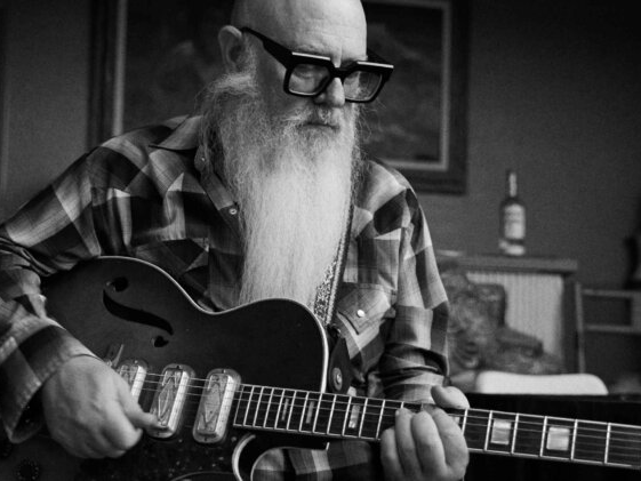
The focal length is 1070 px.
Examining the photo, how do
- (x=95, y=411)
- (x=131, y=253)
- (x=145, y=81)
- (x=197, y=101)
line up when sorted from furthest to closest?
(x=145, y=81) > (x=197, y=101) > (x=131, y=253) > (x=95, y=411)

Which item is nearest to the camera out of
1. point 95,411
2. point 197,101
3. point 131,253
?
point 95,411

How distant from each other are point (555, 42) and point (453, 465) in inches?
160

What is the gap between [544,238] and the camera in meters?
4.87

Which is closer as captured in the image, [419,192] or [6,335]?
[6,335]

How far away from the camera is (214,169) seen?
169cm

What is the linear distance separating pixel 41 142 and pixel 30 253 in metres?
2.95

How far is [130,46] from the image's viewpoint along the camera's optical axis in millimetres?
4406

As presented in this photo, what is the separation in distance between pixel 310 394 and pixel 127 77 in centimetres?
334

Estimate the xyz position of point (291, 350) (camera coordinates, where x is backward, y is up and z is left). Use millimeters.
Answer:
(-1307, -134, 35)

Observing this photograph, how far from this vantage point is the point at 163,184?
1.61 m

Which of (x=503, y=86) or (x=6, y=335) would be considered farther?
(x=503, y=86)

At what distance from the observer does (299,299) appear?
159 centimetres

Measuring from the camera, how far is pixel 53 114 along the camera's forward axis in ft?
14.4

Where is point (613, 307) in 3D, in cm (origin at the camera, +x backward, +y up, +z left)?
(-494, -31, -133)

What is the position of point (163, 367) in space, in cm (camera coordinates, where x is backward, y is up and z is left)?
(-135, -16, 20)

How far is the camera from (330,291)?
62.9 inches

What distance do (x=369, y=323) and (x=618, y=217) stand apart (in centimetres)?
367

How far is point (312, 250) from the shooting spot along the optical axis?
5.35ft

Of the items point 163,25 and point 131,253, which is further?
point 163,25

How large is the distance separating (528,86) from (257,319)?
381 centimetres

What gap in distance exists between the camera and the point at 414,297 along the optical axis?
1.62 meters

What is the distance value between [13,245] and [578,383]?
1341mm
